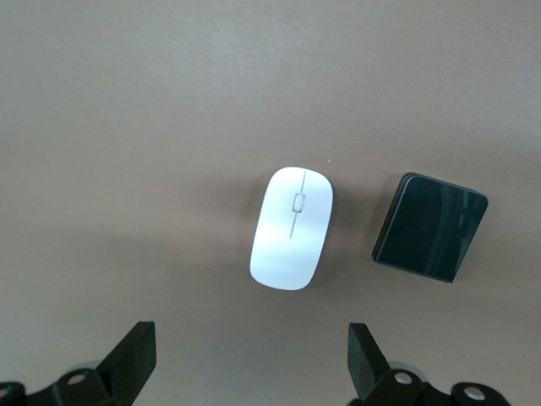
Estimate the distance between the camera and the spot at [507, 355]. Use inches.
12.9 inches.
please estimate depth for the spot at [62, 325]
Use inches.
13.2 inches.
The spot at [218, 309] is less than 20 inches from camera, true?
Yes.
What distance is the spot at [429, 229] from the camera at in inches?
11.1 inches.
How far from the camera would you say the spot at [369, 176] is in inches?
11.2 inches.
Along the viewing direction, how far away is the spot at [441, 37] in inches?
10.0 inches.
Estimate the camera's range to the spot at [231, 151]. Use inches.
11.1 inches.
